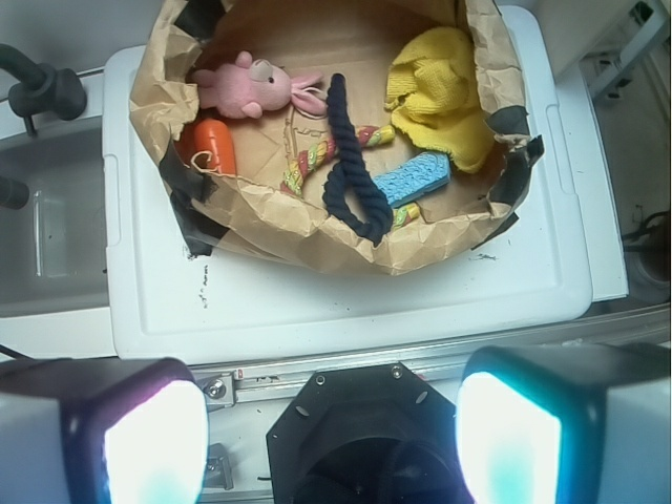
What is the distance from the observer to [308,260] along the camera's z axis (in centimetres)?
20.6

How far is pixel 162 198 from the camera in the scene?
1.046ft

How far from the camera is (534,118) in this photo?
0.31 meters

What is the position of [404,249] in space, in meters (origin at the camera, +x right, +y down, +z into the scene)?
(0.048, -0.004, 0.193)

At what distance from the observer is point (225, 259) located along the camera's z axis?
310 mm

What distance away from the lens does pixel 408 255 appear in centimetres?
19.3

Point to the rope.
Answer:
(344,156)

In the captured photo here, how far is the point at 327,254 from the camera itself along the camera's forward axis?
7.80 inches

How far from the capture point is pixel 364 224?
0.27 metres

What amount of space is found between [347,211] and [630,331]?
0.29 m

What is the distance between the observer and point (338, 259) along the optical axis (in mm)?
198

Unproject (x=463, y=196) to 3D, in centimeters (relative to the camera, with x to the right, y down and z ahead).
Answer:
(11.9, -5.0, 28.2)
